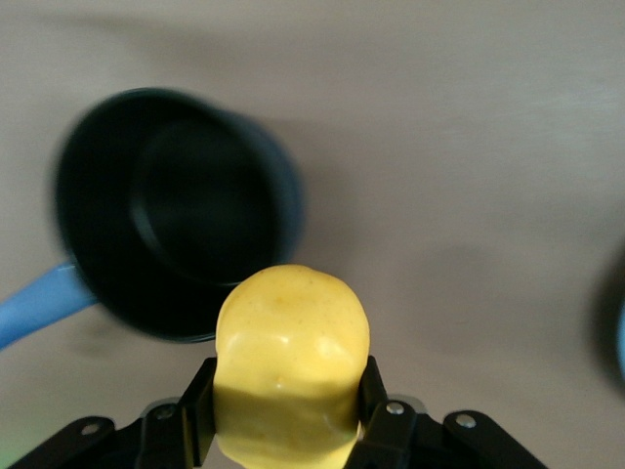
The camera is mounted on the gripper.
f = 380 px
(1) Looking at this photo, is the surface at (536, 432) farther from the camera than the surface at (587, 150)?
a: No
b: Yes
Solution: b
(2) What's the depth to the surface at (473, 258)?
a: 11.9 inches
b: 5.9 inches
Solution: a
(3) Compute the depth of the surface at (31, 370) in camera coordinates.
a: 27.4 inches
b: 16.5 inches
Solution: b
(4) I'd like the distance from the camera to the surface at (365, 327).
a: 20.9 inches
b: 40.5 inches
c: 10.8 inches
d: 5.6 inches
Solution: d
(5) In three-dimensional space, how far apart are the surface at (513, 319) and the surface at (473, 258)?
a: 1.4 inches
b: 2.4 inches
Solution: b
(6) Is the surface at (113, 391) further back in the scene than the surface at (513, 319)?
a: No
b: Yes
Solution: b
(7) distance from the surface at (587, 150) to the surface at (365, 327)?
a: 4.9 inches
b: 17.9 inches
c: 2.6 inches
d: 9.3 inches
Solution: d
